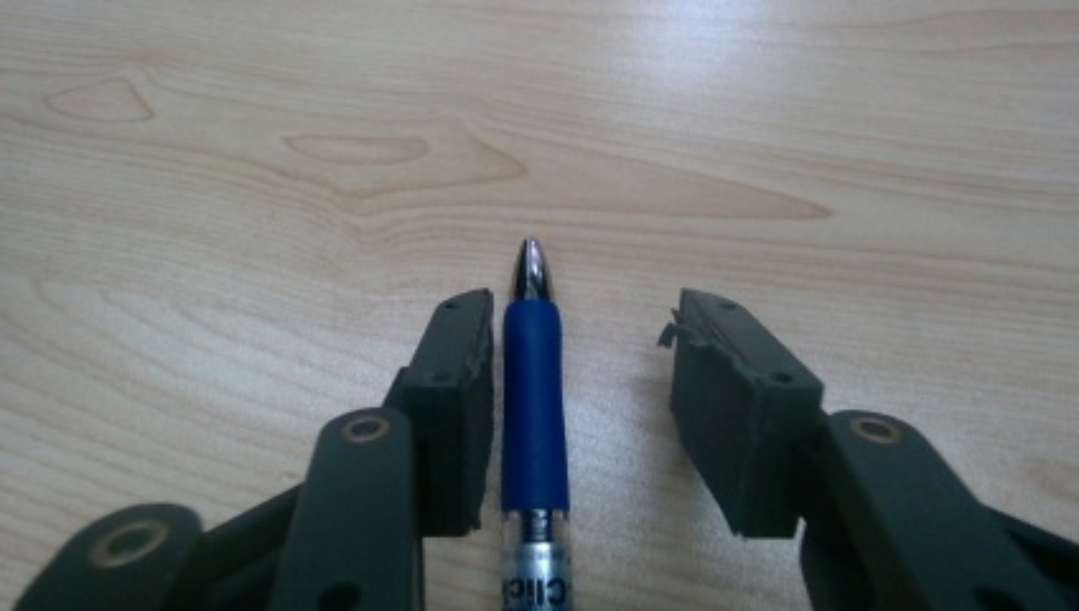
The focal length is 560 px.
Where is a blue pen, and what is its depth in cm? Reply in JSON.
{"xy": [538, 556], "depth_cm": 9.0}
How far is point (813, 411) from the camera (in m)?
0.067
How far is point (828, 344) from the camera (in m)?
0.115
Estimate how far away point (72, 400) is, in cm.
11.1
